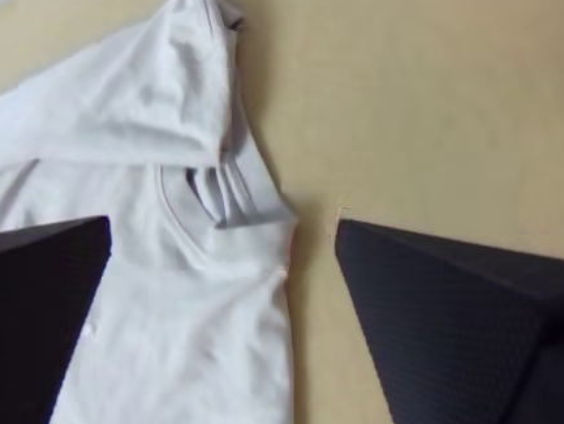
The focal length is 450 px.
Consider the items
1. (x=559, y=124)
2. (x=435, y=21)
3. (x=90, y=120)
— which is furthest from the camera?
(x=90, y=120)

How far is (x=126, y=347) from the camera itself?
0.286 meters

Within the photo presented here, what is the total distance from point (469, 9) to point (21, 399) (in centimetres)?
34.7

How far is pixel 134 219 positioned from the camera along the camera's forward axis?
0.311 metres

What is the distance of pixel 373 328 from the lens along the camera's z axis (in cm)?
10.3

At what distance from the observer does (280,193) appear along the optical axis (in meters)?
0.293

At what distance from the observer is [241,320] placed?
0.892 feet

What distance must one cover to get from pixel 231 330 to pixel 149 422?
8.7 centimetres

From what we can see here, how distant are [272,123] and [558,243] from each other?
8.25 inches

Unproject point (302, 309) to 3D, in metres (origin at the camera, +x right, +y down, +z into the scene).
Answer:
(0.013, 0.060, 0.269)

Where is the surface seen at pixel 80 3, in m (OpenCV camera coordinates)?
(-0.212, -0.214, 0.398)

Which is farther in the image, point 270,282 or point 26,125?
point 26,125

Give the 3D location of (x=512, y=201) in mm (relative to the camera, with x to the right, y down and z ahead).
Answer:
(144, 0, 254)

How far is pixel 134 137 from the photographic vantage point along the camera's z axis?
328 mm

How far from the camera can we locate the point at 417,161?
0.277 metres

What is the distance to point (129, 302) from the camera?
0.968 feet

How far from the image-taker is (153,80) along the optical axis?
33.0 centimetres

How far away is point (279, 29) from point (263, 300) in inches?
8.00

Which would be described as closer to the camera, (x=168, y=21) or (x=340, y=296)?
(x=340, y=296)

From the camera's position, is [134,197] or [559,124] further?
[134,197]

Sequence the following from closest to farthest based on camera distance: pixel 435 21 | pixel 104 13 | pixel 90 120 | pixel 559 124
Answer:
1. pixel 559 124
2. pixel 435 21
3. pixel 90 120
4. pixel 104 13

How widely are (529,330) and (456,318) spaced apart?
17mm

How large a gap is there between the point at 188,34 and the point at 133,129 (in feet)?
0.282
